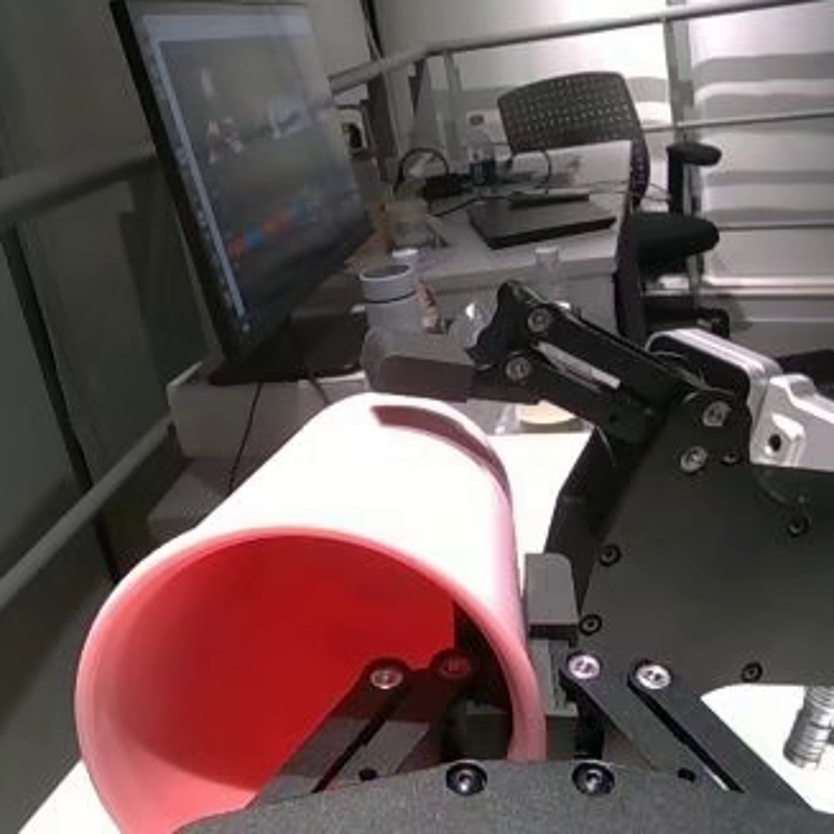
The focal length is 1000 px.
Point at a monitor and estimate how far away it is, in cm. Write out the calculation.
Pixel: (248, 174)
Edge pixels: (206, 4), (302, 302)
Apparent size = sqrt((302 - 206)^2 + (302 - 4)^2) = 313 px
Real size: about 36.5 cm
Distance = focal length * real size / apparent size = 1000 * 36.5 / 313 = 116.6 cm
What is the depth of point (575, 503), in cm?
22.5
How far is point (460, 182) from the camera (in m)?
2.285
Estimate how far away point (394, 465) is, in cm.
17.1
